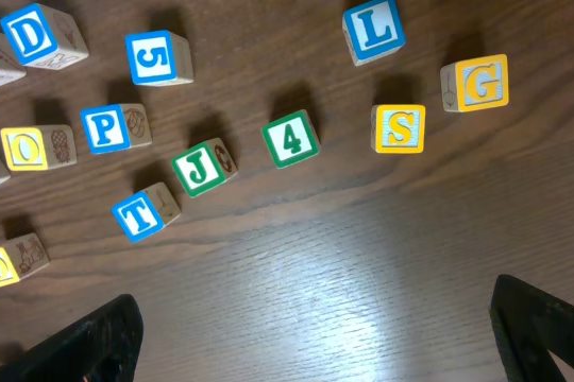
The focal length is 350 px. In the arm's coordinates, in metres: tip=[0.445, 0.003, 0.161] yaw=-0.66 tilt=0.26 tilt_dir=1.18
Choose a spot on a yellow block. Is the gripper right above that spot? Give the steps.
Yellow block: pixel (21, 138)
Spot straight below the gripper: (322, 195)
Offset right in the image: about -0.207 m
Offset up in the image: about 0.043 m
Image right, in the arm's axes = (cos(yaw), sin(yaw)) = (cos(-0.66), sin(-0.66)) = (0.790, -0.613)
Image up, in the arm's axes = (-sin(yaw), cos(yaw)) = (0.613, 0.790)
Move = offset right * image right + offset up * image up = -0.207 * (0.790, -0.613) + 0.043 * (0.613, 0.790) = (-0.137, 0.161) m
New position = tip + move = (0.445, 0.003) + (-0.137, 0.161) = (0.308, 0.164) m
Length of the move = sqrt((-0.137)^2 + 0.161^2) = 0.211 m
Lined up (within 0.02 m)? 0.211 >= 0.02, so no
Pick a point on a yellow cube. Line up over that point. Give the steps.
Yellow cube: pixel (474, 79)
Spot straight below the gripper: (322, 195)
Offset right in the image: about 0.091 m
Offset up in the image: about 0.080 m
Image right, in the arm's axes = (cos(yaw), sin(yaw)) = (cos(-0.66), sin(-0.66)) = (0.790, -0.613)
Image up, in the arm's axes = (-sin(yaw), cos(yaw)) = (0.613, 0.790)
Move = offset right * image right + offset up * image up = 0.091 * (0.790, -0.613) + 0.080 * (0.613, 0.790) = (0.121, 0.007) m
New position = tip + move = (0.445, 0.003) + (0.121, 0.007) = (0.566, 0.010) m
Length of the move = sqrt(0.121^2 + 0.007^2) = 0.121 m
Lined up already (within 0.02 m)? 0.121 >= 0.02, so no
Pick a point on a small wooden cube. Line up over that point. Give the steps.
Small wooden cube: pixel (9, 263)
Spot straight below the gripper: (322, 195)
Offset right in the image: about -0.237 m
Offset up in the image: about -0.052 m
Image right, in the arm's axes = (cos(yaw), sin(yaw)) = (cos(-0.66), sin(-0.66)) = (0.790, -0.613)
Image up, in the arm's axes = (-sin(yaw), cos(yaw)) = (0.613, 0.790)
Move = offset right * image right + offset up * image up = -0.237 * (0.790, -0.613) + (-0.052) * (0.613, 0.790) = (-0.219, 0.104) m
New position = tip + move = (0.445, 0.003) + (-0.219, 0.104) = (0.226, 0.107) m
Length of the move = sqrt((-0.219)^2 + 0.104^2) = 0.242 m
Lined up already (within 0.02 m)? 0.242 >= 0.02, so no
